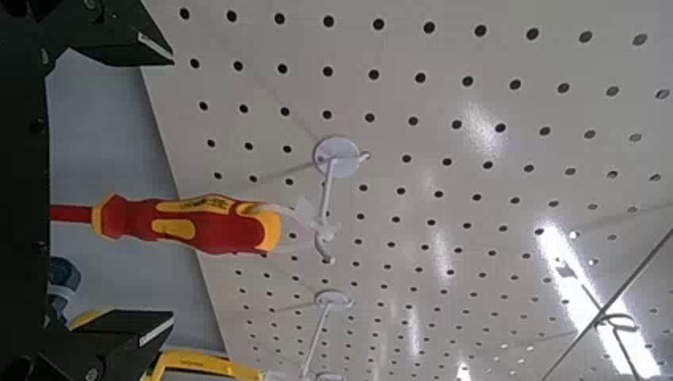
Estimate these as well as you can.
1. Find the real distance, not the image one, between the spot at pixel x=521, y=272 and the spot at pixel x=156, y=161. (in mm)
341 mm.
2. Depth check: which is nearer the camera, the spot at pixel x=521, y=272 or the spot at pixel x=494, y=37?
The spot at pixel x=494, y=37.
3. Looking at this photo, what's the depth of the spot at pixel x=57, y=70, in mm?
263 mm.
